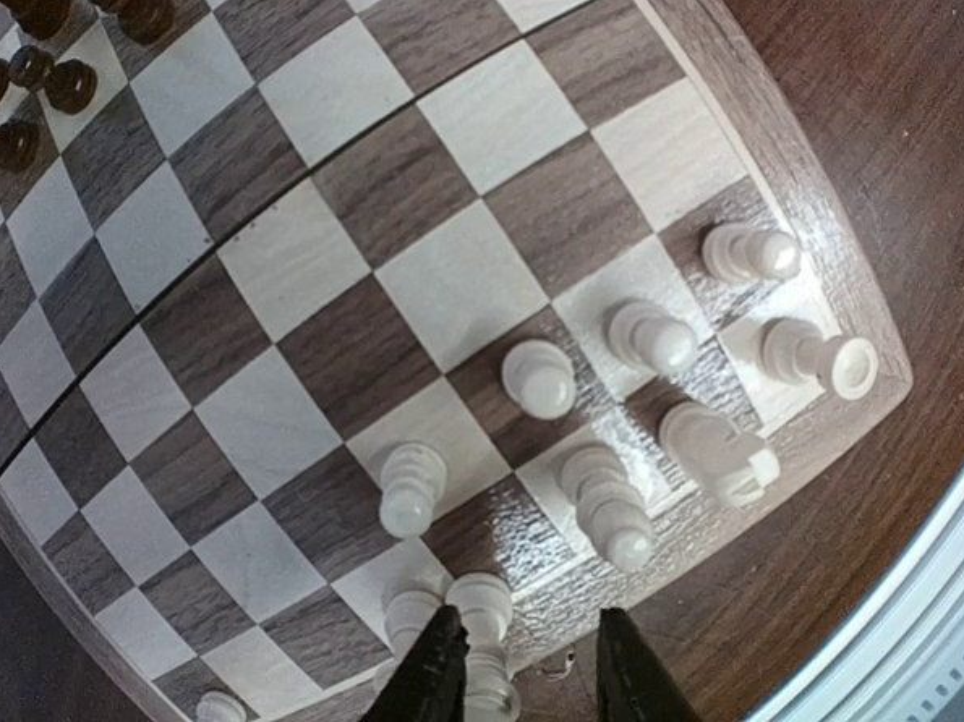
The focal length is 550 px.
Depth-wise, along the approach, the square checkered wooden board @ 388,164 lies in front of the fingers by 6 centimetres.
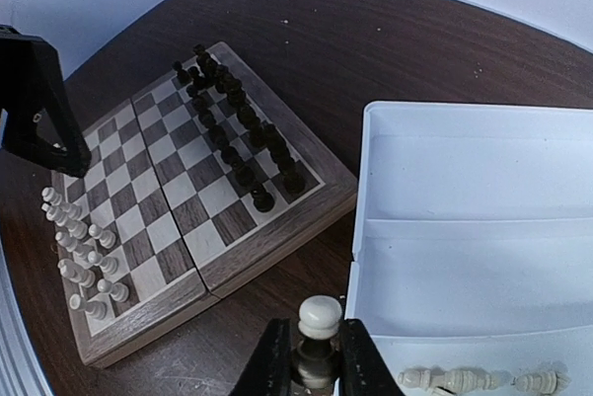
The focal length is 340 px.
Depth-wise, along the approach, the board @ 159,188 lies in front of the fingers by 19 centimetres.
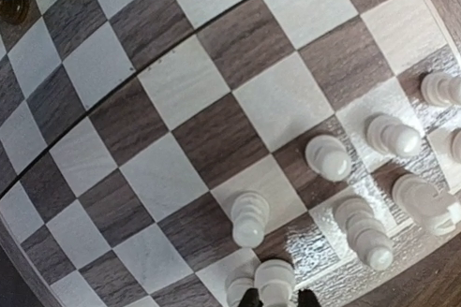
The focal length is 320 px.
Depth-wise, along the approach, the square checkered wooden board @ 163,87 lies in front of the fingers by 6 centimetres.
